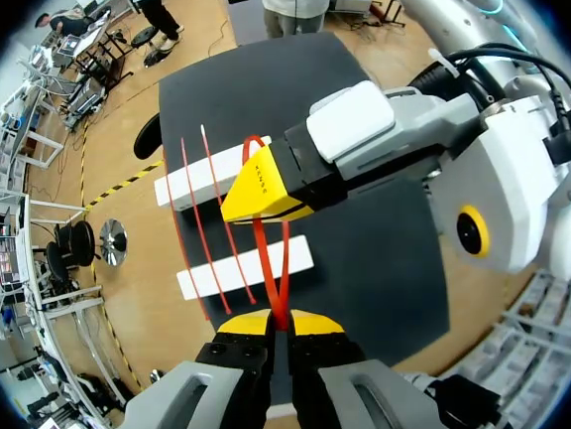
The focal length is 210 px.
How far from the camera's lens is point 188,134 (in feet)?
1.756

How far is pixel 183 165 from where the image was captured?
52.6 centimetres

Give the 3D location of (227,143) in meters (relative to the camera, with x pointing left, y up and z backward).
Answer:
(0.156, 0.192, -0.531)

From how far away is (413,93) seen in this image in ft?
0.253

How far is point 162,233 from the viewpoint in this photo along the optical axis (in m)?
1.270

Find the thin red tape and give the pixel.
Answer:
(265, 264)

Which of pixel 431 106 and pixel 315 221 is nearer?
pixel 431 106

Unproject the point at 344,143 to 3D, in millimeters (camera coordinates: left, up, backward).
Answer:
(-20, 25, -68)

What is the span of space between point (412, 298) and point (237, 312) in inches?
19.18

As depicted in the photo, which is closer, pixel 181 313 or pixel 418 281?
pixel 418 281

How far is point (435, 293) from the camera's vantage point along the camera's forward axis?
48.2cm

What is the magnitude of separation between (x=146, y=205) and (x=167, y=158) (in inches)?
40.17

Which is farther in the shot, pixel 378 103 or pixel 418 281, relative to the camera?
pixel 418 281

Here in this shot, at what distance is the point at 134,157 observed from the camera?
4.373 ft

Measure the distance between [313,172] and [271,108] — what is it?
1.785ft

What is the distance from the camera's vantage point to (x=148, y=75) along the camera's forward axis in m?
1.423

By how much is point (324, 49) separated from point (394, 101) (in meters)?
0.738

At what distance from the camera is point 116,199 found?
1.305 m
